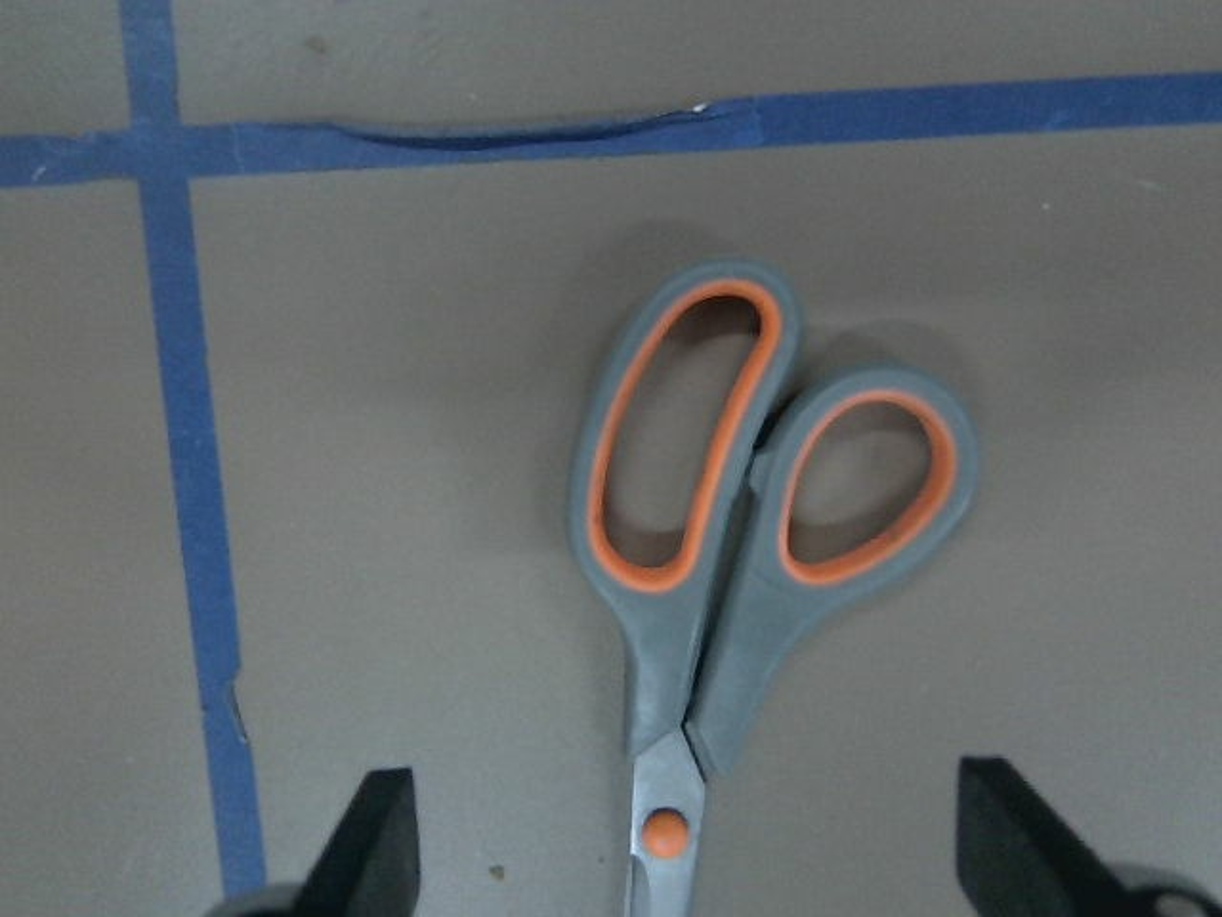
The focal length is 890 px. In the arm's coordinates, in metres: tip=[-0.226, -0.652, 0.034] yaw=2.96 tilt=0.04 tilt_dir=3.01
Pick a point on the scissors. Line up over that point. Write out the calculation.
Scissors: at (684, 721)
Spot straight below the gripper: (668, 724)
Error right in the picture ≈ 0.003 m
Error up in the picture ≈ 0.000 m
Picture right, in the arm's axes = (cos(yaw), sin(yaw)) = (cos(2.96), sin(2.96)) = (-0.984, 0.181)
Picture up, in the arm's axes = (-sin(yaw), cos(yaw)) = (-0.181, -0.984)
Move = error right × picture right + error up × picture up = 0.003 × (-0.984, 0.181) + 0.000 × (-0.181, -0.984) = (-0.003, 0.001) m
Target = tip + move = (-0.226, -0.652) + (-0.003, 0.001) = (-0.229, -0.651) m
Length of the move = √((-0.003)² + 0.001²) = 0.003 m
Already lined up (within 0.02 m)? 0.003 < 0.02, so yes
